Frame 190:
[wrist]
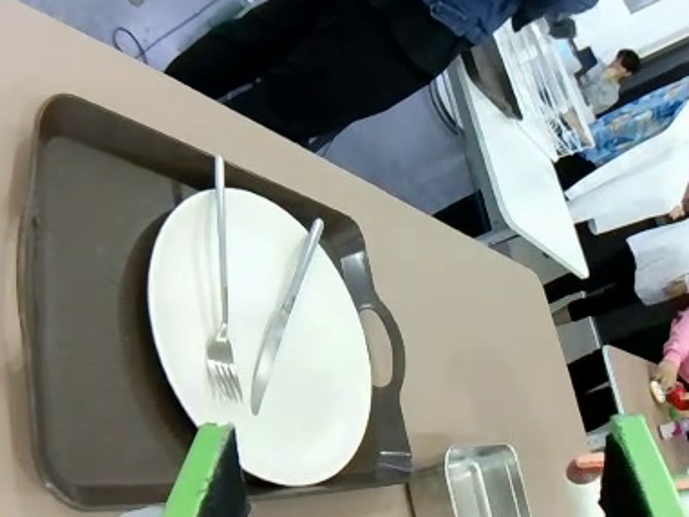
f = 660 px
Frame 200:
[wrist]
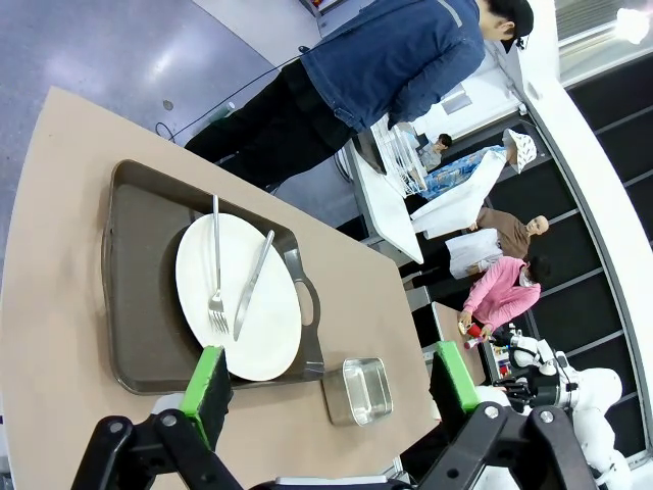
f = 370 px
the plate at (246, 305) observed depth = 529mm
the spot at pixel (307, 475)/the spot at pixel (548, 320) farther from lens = the spot at pixel (548, 320)
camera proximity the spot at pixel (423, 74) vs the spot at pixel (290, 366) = the spot at pixel (290, 366)
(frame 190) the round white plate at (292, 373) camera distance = 553mm
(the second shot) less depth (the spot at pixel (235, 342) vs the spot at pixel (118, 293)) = the spot at pixel (118, 293)
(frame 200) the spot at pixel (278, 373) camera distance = 518mm
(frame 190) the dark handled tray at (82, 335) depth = 411mm
